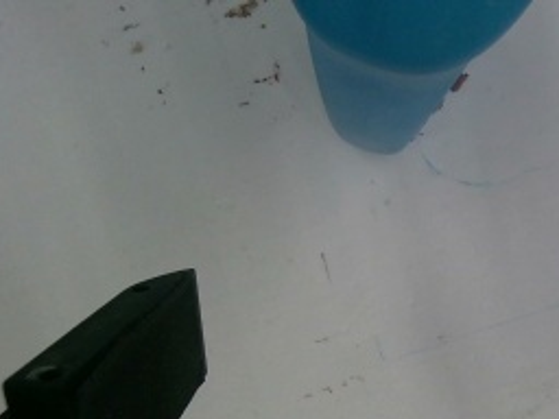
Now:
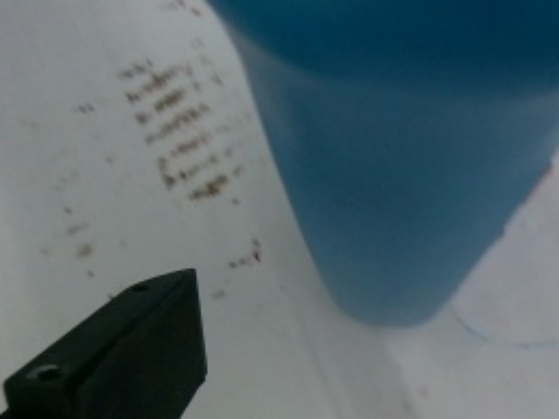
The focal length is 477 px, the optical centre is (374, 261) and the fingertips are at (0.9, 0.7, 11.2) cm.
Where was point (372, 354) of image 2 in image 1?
[353, 169]
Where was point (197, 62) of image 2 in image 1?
out of view
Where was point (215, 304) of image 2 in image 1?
[239, 110]
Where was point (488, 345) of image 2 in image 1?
[440, 178]
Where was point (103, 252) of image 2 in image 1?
[153, 51]
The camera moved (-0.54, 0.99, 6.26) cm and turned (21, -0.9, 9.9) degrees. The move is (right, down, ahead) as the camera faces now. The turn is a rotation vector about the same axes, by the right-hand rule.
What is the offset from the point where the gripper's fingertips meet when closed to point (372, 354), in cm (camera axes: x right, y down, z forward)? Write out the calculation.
In image 1: (353, 169)
Lens distortion: small, but the point shifts too little to triangulate reliably
Estimated depth ≈ 17.8 cm
Right of the camera = (x − centre x) × depth / focal length = (372 − 374) × 17.8 / 477 = -0.1 cm
Down from the camera = (y − centre y) × depth / focal length = (354 − 261) × 17.8 / 477 = 3.5 cm
Offset = (right, down, depth) − fingertips = (-0.1, 3.5, 17.8) − (0.9, 0.7, 11.2) = (-1.0, 2.8, 6.6) cm
If I closed now, would that point be between the fingertips? no
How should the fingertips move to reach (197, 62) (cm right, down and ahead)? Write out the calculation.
In image 1: out of view, so can't triangulate
Estimated depth ≈ 20.6 cm
Right of the camera = (x − centre x) × depth / focal length = (197 − 374) × 20.6 / 477 = -7.6 cm
Down from the camera = (y − centre y) × depth / focal length = (62 − 261) × 20.6 / 477 = -8.6 cm
Offset = (right, down, depth) − fingertips = (-7.6, -8.6, 20.6) − (0.9, 0.7, 11.2) = (-8.5, -9.3, 9.4) cm
If I closed now, would that point be between the fingertips? no
